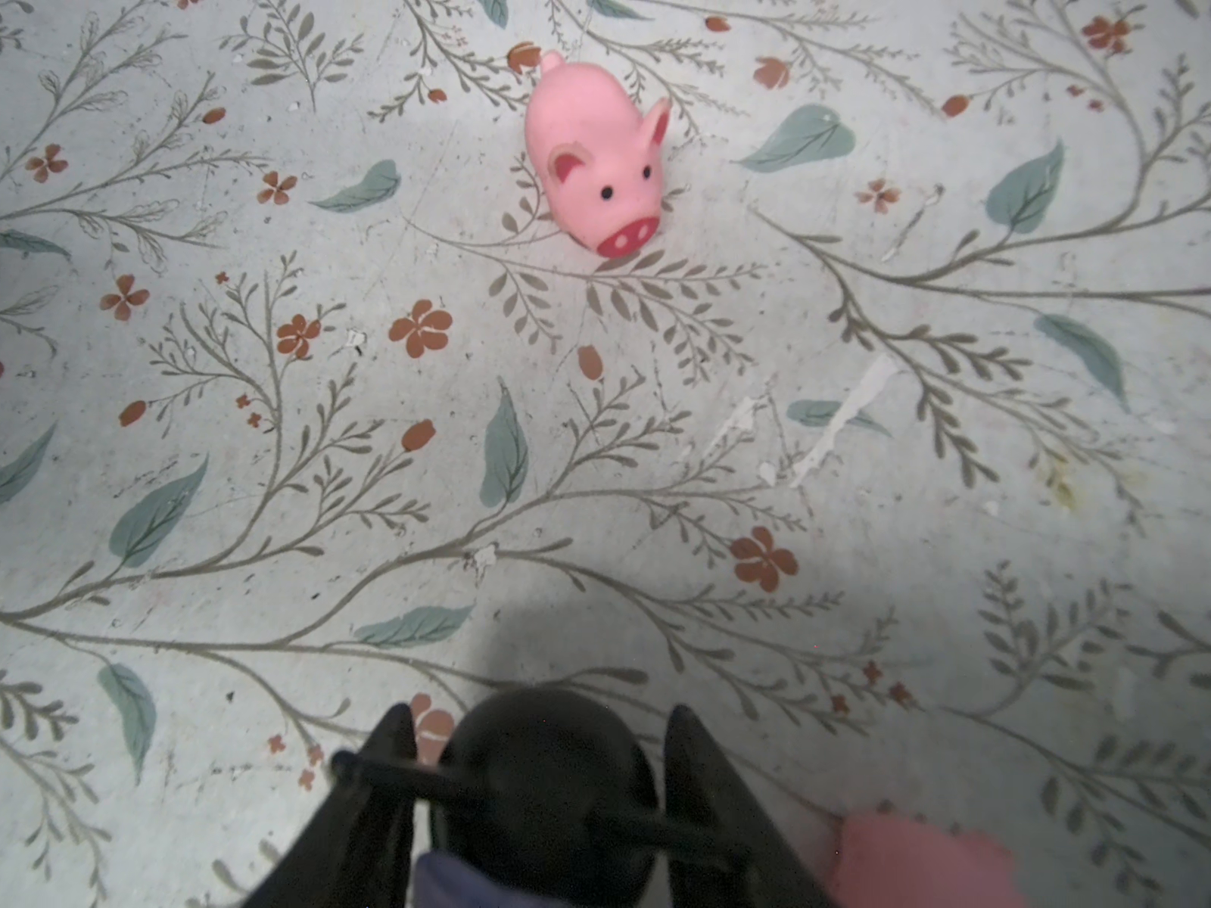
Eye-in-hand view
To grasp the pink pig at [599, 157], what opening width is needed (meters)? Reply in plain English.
The true width of the pink pig at [599, 157] is 0.035 meters.
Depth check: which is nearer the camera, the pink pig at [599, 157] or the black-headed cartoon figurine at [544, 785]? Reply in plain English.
Of the pink pig at [599, 157] and the black-headed cartoon figurine at [544, 785], the shallower in depth is the black-headed cartoon figurine.
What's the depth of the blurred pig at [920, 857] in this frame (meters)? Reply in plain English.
The blurred pig at [920, 857] has a depth from the camera of 0.087 meters.
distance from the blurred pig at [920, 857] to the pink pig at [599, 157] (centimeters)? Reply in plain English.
The segment joining the blurred pig at [920, 857] and the pink pig at [599, 157] has a length of 14.5 centimeters.
